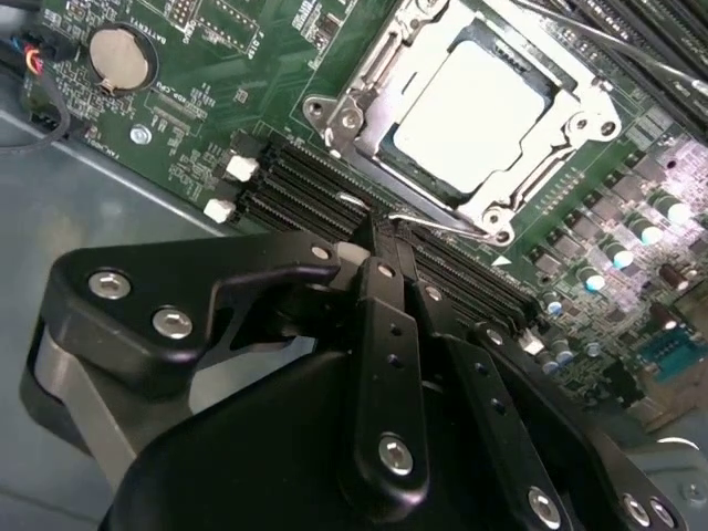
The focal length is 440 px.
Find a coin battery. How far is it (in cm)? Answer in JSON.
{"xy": [120, 56], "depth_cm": 15.0}
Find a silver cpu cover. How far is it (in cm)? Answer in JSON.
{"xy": [371, 99], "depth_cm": 15.5}
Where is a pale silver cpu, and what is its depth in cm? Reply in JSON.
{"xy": [471, 110], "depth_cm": 15.3}
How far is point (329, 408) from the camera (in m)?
0.074
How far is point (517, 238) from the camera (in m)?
0.188
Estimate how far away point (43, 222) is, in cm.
14.5
